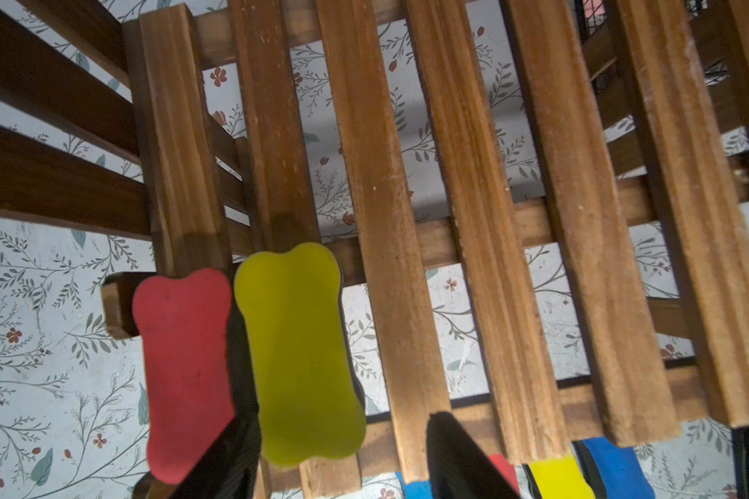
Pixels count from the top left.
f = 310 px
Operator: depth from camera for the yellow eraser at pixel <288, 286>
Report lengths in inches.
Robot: about 4.4 in
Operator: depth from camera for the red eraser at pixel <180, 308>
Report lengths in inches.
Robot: about 4.4 in
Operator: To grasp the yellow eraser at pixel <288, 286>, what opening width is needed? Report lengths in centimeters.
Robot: about 3.4 cm
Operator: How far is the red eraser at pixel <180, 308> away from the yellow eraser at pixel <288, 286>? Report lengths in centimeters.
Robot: about 4.0 cm
